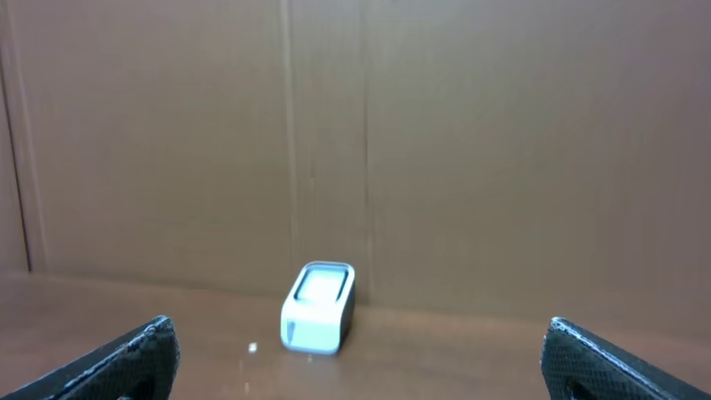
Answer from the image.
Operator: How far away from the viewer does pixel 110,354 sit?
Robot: Around 0.072 m.
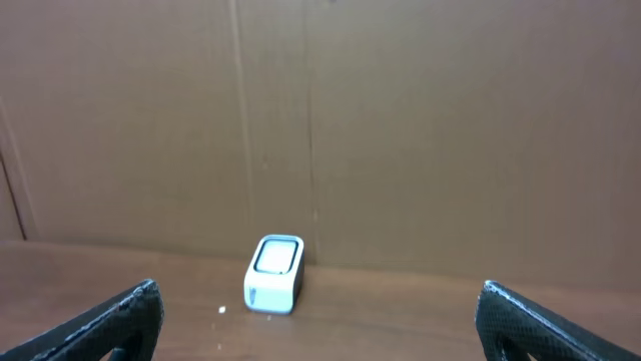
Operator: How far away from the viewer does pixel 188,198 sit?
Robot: Around 0.759 m.
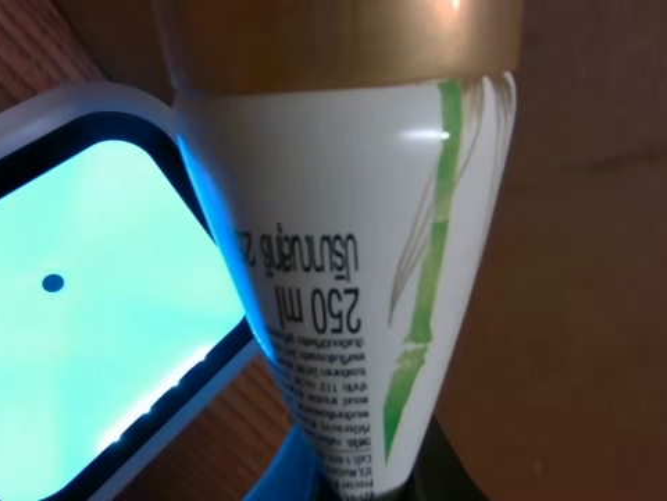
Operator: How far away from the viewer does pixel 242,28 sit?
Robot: Around 0.054 m.
